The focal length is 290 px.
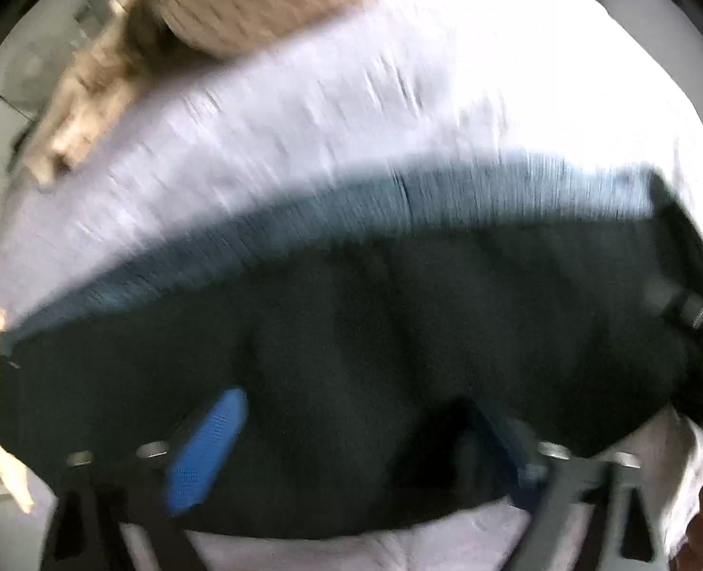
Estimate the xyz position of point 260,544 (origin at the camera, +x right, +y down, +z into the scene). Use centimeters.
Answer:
(-4.5, 12.4, 9.5)

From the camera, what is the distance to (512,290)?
119mm

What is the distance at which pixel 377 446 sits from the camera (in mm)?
106

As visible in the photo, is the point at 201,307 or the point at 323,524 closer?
the point at 323,524

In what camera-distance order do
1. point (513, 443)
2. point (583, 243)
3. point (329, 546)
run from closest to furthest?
point (513, 443) < point (329, 546) < point (583, 243)

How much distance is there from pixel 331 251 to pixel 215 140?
0.122 m

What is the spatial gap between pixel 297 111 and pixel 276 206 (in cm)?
6.6

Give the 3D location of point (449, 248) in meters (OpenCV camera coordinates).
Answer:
(0.046, -0.018, 0.131)

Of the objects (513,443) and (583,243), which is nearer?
(513,443)

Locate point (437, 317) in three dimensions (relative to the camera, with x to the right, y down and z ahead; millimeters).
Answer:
(36, 13, 118)

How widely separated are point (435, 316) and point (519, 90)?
178mm

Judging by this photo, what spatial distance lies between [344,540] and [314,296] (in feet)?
0.377

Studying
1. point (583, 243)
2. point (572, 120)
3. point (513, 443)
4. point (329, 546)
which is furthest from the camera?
point (572, 120)

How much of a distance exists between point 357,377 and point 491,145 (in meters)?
0.145

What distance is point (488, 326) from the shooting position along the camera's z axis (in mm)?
114

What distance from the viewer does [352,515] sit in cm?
9.7

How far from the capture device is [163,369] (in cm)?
14.0

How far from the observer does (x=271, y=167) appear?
0.518ft

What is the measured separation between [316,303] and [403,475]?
85 millimetres

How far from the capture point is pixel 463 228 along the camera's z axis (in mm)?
134

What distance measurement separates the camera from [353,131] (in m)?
0.155

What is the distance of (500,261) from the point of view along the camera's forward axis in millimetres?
125

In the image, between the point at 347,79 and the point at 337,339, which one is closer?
the point at 337,339
